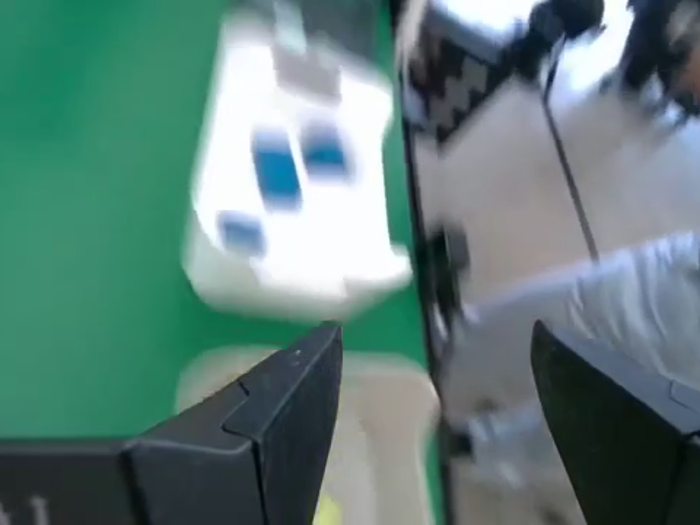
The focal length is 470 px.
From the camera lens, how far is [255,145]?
1.301 feet

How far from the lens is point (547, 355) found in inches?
3.66

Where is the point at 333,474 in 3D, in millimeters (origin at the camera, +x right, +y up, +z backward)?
(-11, -140, -310)

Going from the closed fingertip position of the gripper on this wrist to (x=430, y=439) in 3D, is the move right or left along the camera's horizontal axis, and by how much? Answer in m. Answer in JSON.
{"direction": "right", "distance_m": 0.044}

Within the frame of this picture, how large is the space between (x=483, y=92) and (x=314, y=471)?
75.8cm

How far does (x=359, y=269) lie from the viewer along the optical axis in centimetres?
31.2

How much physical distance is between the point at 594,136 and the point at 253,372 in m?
3.232

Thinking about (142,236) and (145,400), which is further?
(142,236)

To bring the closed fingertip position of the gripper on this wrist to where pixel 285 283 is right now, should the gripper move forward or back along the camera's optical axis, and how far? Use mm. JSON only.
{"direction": "forward", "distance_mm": 204}

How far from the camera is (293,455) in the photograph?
0.073 metres

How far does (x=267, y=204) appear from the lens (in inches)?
15.08

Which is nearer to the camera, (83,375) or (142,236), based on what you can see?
(83,375)

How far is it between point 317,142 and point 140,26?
6.90 inches

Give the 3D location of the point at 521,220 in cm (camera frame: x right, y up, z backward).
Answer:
(76.5, 18.5, -204.6)

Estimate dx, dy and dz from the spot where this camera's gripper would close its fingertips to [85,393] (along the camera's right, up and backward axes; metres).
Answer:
(-0.164, -0.051, -0.161)

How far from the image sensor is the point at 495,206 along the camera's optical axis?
6.593ft

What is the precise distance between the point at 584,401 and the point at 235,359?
264 millimetres

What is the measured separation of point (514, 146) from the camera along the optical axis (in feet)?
7.622

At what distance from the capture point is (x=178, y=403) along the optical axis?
0.945 ft

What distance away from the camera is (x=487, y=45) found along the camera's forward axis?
681 mm

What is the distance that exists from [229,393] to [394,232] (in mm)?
381

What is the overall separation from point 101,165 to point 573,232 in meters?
2.244

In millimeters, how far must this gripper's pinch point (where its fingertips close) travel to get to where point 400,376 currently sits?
230

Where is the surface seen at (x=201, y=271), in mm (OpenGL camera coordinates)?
(-92, -6, -305)
